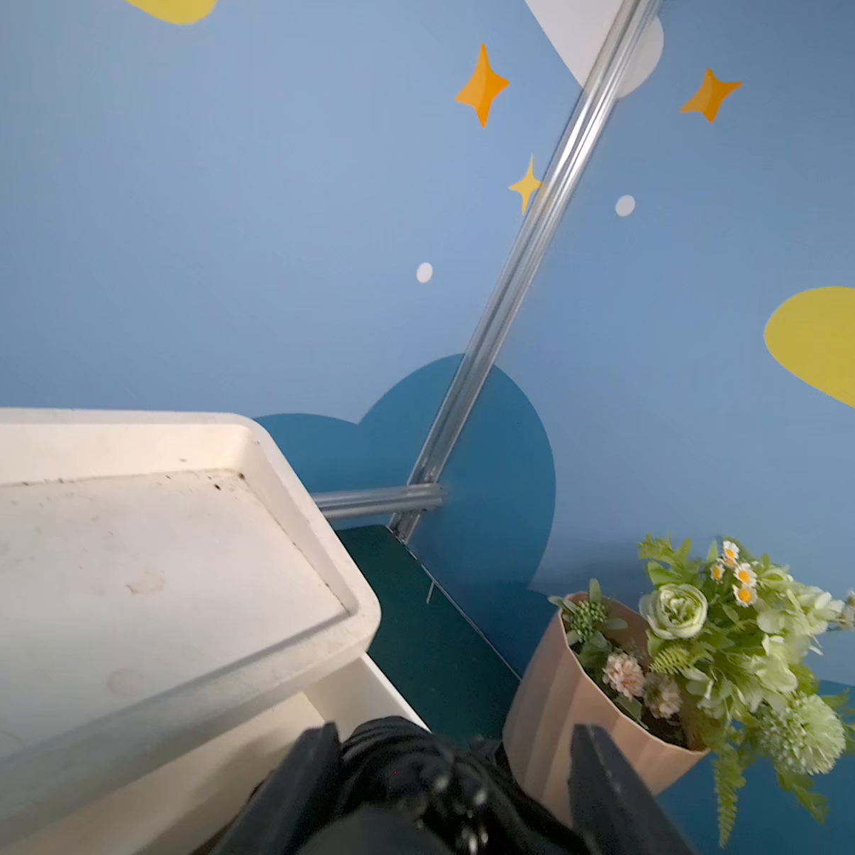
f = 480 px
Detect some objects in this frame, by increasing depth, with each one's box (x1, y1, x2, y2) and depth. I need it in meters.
1. pink flower pot: [503, 599, 708, 824]; 0.499 m
2. metal pole: [391, 0, 660, 543]; 0.592 m
3. metal pole: [312, 483, 445, 522]; 0.698 m

